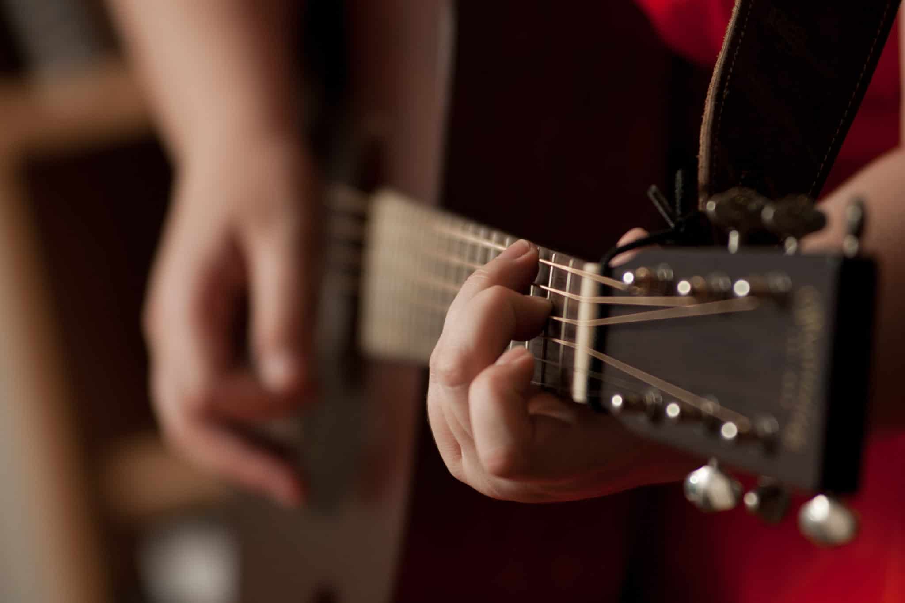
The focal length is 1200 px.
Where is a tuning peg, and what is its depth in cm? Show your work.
Pixel: (793, 219)
Edge pixels: (761, 220), (825, 217)
Apparent span = sqrt((825 - 761)**2 + (220 - 217)**2) = 64 px
Actual span ~ 1.8 cm
Distance = focal length * actual span / apparent span = 1200 * 1.8 / 64 = 33.8 cm
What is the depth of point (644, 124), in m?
0.566
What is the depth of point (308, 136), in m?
0.823
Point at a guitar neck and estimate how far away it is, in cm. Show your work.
Pixel: (438, 274)
Edge pixels: (366, 254), (592, 335)
Apparent span = sqrt((592 - 366)**2 + (335 - 254)**2) = 240 px
Actual span ~ 11.9 cm
Distance = focal length * actual span / apparent span = 1200 * 11.9 / 240 = 59.5 cm
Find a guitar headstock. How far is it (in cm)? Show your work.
Pixel: (747, 359)
Edge pixels: (602, 316), (866, 397)
Apparent span = sqrt((866 - 602)**2 + (397 - 316)**2) = 276 px
Actual span ~ 7.6 cm
Distance = focal length * actual span / apparent span = 1200 * 7.6 / 276 = 33.0 cm
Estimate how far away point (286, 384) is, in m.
0.758
